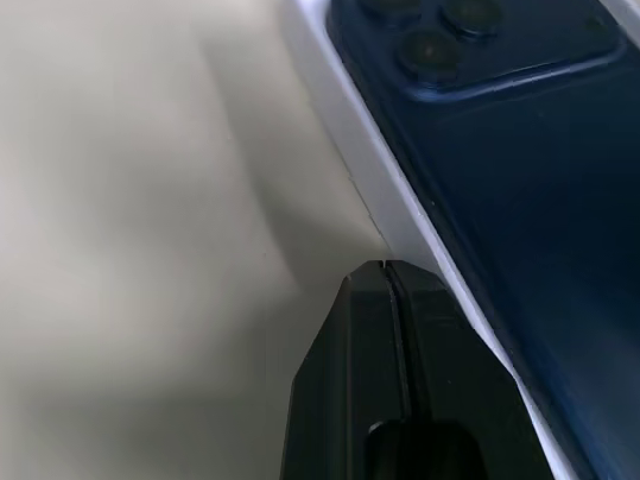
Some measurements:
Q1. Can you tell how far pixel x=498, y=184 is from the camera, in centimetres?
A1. 9.3 cm

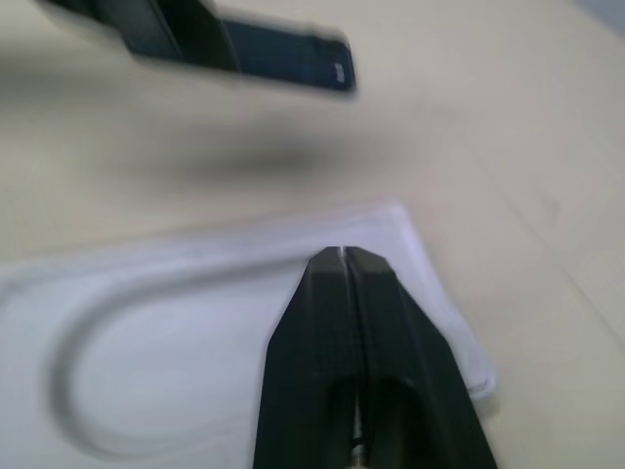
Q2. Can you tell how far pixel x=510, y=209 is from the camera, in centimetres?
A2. 25.0 cm

